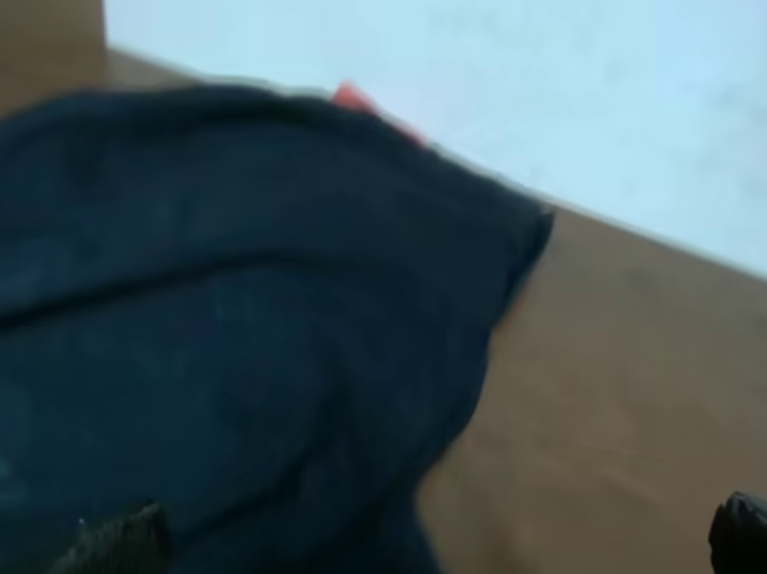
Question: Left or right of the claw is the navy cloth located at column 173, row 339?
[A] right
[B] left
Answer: B

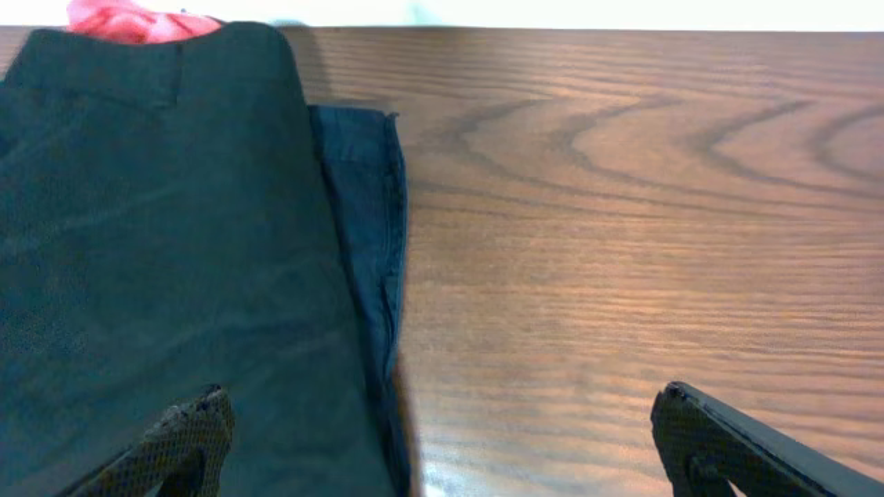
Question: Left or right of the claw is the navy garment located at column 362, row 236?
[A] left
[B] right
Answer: A

